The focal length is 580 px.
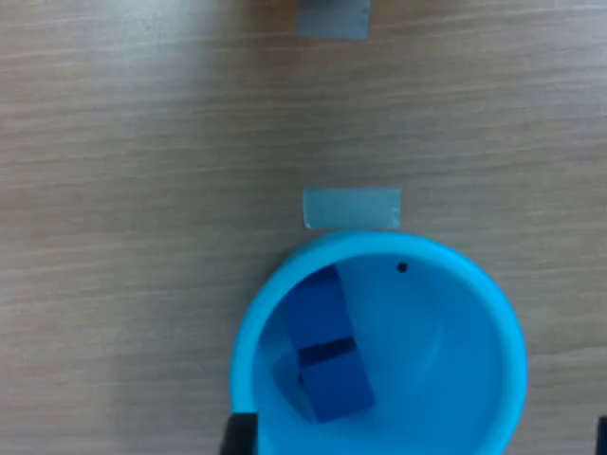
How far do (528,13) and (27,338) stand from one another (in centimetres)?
26.3

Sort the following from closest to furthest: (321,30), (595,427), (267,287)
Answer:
1. (267,287)
2. (321,30)
3. (595,427)

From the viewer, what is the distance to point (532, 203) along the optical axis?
0.266 meters

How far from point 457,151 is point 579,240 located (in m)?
0.071

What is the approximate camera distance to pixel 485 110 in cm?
25.9

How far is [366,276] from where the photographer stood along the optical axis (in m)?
0.259

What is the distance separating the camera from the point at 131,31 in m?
0.247

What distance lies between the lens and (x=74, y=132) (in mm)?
251

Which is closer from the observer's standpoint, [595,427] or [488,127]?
[488,127]

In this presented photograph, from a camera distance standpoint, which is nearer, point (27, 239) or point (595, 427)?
point (27, 239)

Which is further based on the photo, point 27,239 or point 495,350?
point 27,239

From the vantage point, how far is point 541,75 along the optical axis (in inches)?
10.16

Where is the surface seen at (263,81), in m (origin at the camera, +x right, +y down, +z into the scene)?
(-0.017, -0.064, 0.252)

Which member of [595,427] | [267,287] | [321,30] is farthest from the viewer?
[595,427]

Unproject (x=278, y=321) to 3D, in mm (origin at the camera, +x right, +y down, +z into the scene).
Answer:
(-11, 41, 258)

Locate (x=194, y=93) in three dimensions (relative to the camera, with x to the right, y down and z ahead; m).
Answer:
(-0.047, -0.059, 0.251)

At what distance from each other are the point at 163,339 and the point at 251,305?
9.3 centimetres

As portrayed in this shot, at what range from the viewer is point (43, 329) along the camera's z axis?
26.2cm

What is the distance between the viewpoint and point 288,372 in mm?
260

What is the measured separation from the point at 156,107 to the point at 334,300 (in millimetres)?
113

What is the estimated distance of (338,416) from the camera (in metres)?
0.241

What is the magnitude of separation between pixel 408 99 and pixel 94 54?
0.446 feet

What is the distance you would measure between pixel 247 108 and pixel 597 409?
0.218 m
